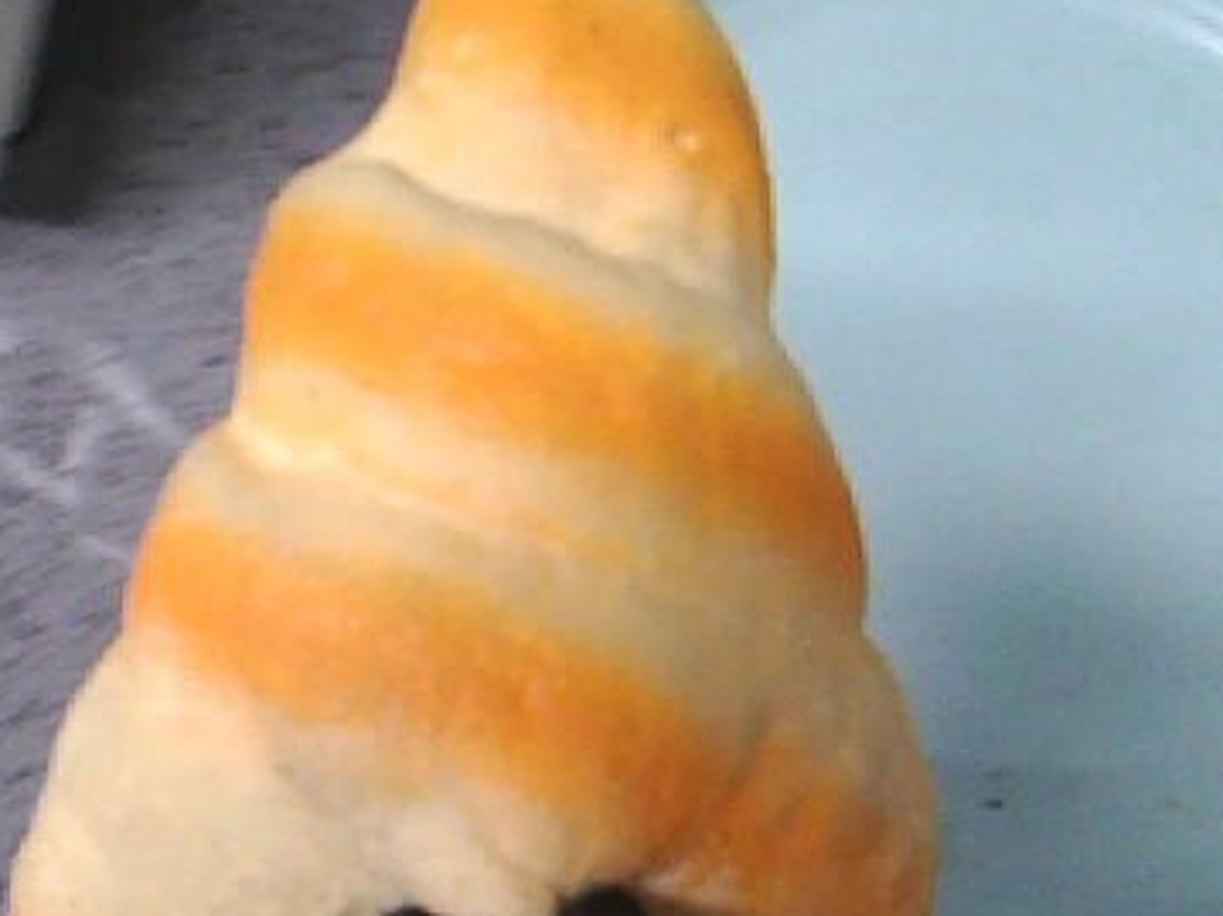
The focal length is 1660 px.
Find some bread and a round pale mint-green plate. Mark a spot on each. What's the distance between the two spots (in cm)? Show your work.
Bread: at (492, 631), depth ≈ 11.3 cm
Round pale mint-green plate: at (1187, 304), depth ≈ 29.8 cm
Offset across the image ≈ 13.1 cm
Depth offset = 29.8 - 11.3 = 18.5 cm
Straight-line distance = √(offset across the image² + depth offset²) = √(13.1² + 18.5²) = 22.7 cm
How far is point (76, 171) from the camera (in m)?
0.324
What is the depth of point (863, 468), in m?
0.295
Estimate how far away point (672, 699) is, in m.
0.114
